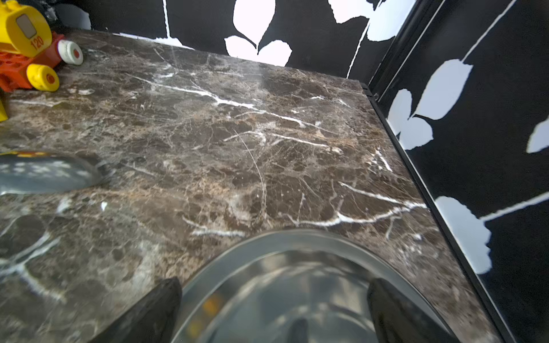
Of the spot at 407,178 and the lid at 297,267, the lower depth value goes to the lid at 297,267.
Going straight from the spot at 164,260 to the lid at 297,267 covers 4.5 inches.
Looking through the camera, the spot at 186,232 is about 7.0 inches away.
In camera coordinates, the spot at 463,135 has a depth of 11.9 inches.
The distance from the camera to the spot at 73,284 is 5.5 inches.
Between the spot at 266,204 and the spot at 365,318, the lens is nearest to the spot at 365,318.
